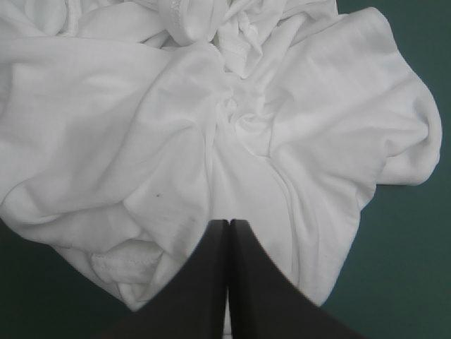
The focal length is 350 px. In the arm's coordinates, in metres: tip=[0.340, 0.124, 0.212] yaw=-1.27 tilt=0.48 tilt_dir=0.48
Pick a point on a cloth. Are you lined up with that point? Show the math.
Cloth: at (242, 135)
Spot straight below the gripper: (241, 218)
Gap right in the picture ≈ 0.000 m
Gap up in the picture ≈ 0.058 m
Picture right, in the arm's axes = (cos(yaw), sin(yaw)) = (cos(-1.27), sin(-1.27)) = (0.296, -0.955)
Picture up, in the arm's axes = (-sin(yaw), cos(yaw)) = (0.955, 0.296)
Move = gap right × picture right + gap up × picture up = 0.000 × (0.296, -0.955) + 0.058 × (0.955, 0.296) = (0.055, 0.017) m
Target = tip + move = (0.340, 0.124) + (0.055, 0.017) = (0.395, 0.141) m
Distance to move = √(0.055² + 0.017²) = 0.058 m
Lined up (within 0.02 m)? 0.058 ≥ 0.02, so no
